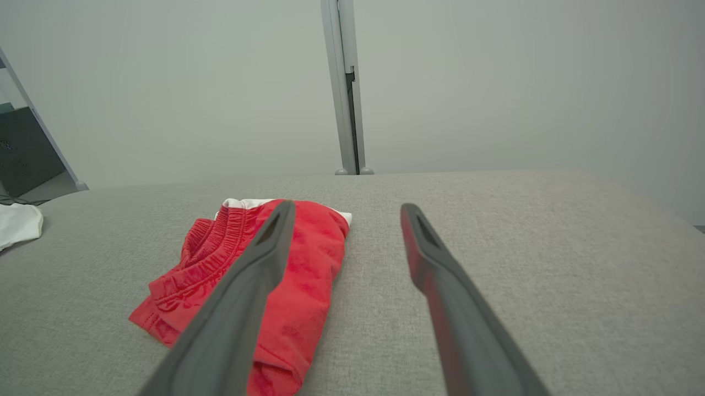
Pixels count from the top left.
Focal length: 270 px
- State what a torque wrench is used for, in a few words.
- Tightening bolts to a set torque
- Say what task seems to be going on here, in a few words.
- Handling or folding clothes
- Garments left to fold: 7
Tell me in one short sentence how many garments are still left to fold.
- There are 7 garments left to fold.
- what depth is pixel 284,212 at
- 9.7 cm
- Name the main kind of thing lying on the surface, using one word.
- Clothing
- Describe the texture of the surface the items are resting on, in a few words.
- Finely speckled, like woven fabric
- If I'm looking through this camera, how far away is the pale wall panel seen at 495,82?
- 58.4 cm
